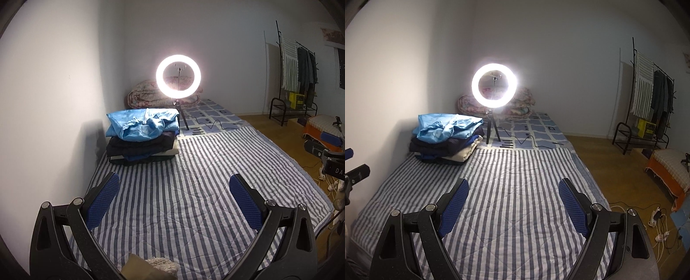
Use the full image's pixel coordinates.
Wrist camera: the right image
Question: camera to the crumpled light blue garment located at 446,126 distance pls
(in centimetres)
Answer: 54.7

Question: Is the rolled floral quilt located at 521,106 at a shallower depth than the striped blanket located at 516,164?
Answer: no

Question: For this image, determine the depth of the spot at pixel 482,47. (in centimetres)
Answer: 145.5

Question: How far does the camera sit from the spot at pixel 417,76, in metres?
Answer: 0.612

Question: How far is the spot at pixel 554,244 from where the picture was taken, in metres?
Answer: 0.287

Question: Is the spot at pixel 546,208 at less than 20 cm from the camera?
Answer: no

